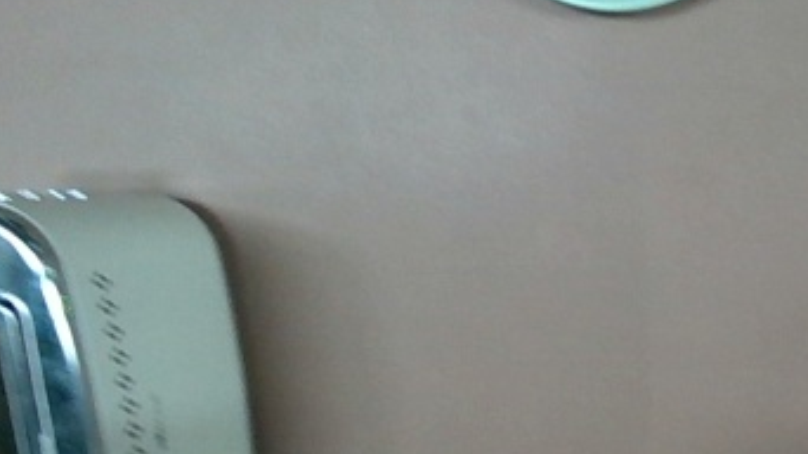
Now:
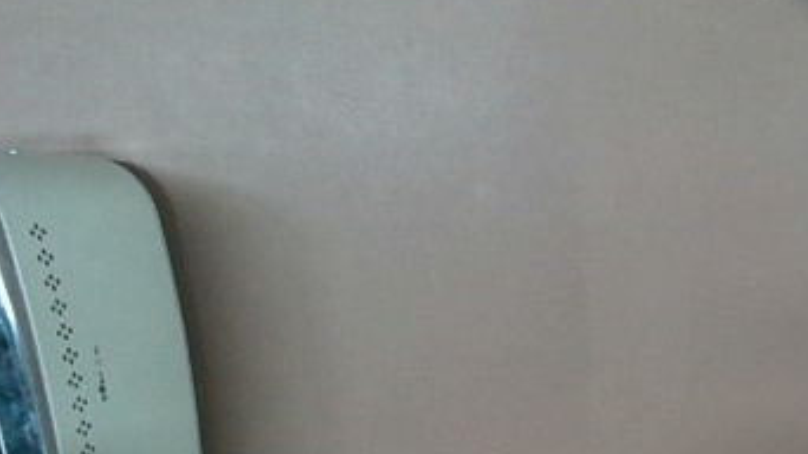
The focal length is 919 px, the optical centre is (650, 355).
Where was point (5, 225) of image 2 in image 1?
[68, 275]
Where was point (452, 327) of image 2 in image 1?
[510, 373]
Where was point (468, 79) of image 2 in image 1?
[534, 121]
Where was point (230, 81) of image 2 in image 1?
[294, 120]
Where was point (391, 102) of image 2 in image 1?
[454, 144]
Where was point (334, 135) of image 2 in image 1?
[396, 177]
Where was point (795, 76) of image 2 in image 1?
out of view
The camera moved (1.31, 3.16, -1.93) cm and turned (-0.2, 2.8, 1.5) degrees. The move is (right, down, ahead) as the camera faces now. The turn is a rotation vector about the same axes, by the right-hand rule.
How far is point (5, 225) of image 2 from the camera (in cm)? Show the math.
Same point in image 1: (68, 275)
Lens distortion: small
With the camera's turn undone = (68, 275) rotated by (0.2, -2.8, -1.5) degrees = (1, 285)
Parallax in y = 285 - 225 = 60 px
Pixels from centre = 285 - 355 = -70 px
Depth = (focal length × move down - pixels from centre × move ahead) / parallax = (919 × 3.16 - (-70) × (-1.93)) / 60 = (2904.04 - 135.1) / 60 = 2768.94 / 60 = 46.1 cm
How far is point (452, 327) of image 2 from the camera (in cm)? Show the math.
Same point in image 1: (510, 373)
Lens distortion: small
With the camera's turn undone = (510, 373) rotated by (0.2, -2.8, -1.5) degrees = (464, 374)
Parallax in y = 374 - 327 = 47 px
Pixels from centre = 374 - 355 = 19 px
Depth = (focal length × move down - pixels from centre × move ahead) / parallax = (919 × 3.16 - 19 × (-1.93)) / 47 = (2904.04 - (-36.67)) / 47 = 2940.71 / 47 = 62.6 cm
